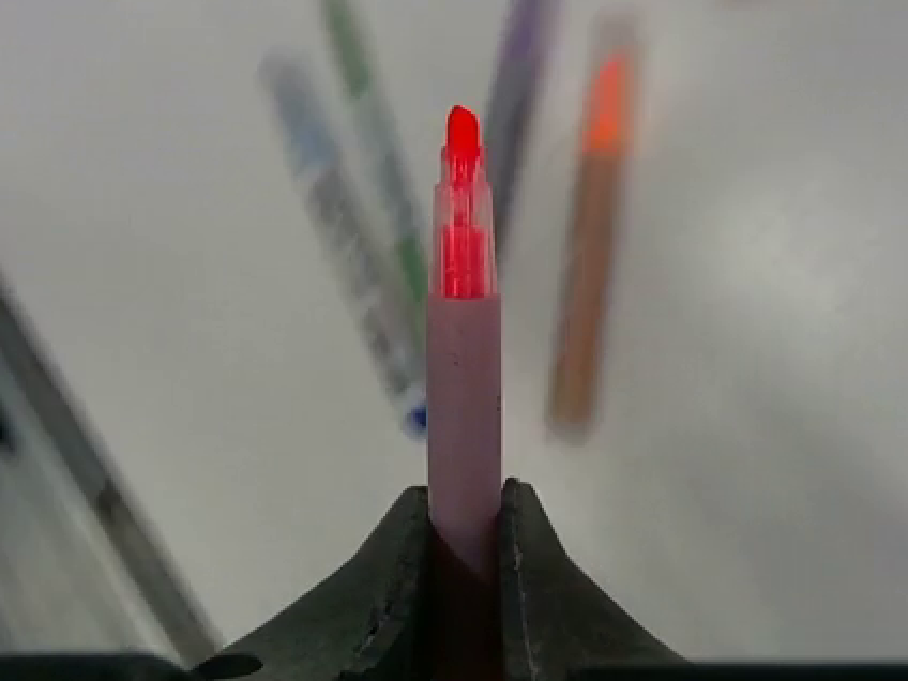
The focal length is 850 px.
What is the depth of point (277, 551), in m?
0.268
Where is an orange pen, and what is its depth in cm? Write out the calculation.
Position in the image: (609, 120)
Opposite edges: (568, 430), (620, 18)
Size in pixels = sqrt((620 - 568)^2 + (430 - 18)^2) = 415 px
Actual size: about 11.5 cm
Distance = focal length * actual size / size in pixels = 850 * 11.5 / 415 = 23.6 cm
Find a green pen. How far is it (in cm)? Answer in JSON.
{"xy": [375, 129], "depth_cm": 26.0}
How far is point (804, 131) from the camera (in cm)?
21.5
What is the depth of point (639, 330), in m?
0.229
